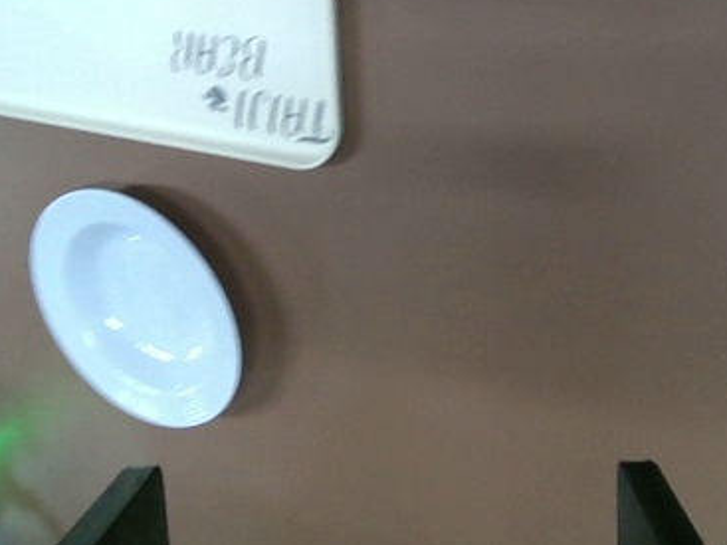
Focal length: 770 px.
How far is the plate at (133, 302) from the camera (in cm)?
63.2
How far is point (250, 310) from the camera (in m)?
0.62
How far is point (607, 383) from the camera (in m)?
0.50
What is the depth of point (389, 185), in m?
0.52
